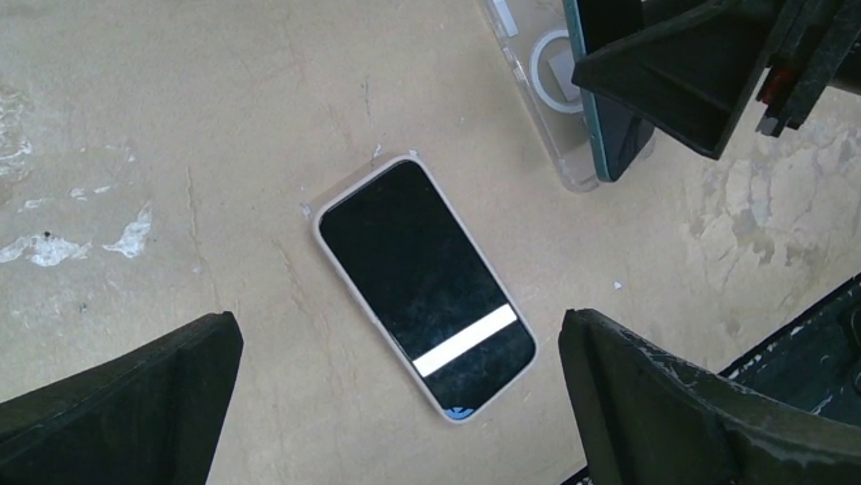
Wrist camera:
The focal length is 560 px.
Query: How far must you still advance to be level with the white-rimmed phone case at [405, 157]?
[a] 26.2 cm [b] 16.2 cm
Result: [b] 16.2 cm
